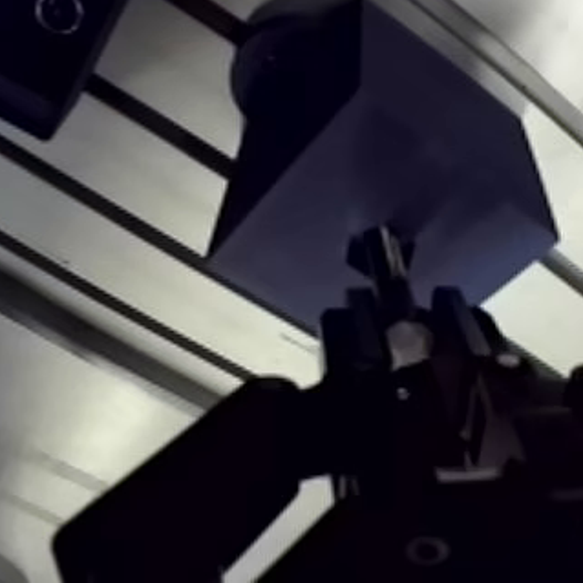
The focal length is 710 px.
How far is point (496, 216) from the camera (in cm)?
18.5
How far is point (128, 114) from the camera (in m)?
0.261
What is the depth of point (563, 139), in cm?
24.3
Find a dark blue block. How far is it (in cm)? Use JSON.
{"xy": [384, 145], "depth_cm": 17.7}
